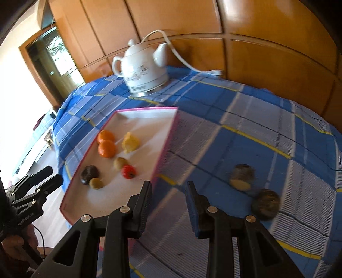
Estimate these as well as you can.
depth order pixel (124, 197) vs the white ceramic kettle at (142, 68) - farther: The white ceramic kettle at (142, 68).
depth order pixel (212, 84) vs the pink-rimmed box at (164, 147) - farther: Pixel (212, 84).
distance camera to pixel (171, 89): 39 centimeters.
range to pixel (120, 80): 61 centimeters.
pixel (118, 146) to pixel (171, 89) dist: 25 centimeters.
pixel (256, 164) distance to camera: 19 centimeters.
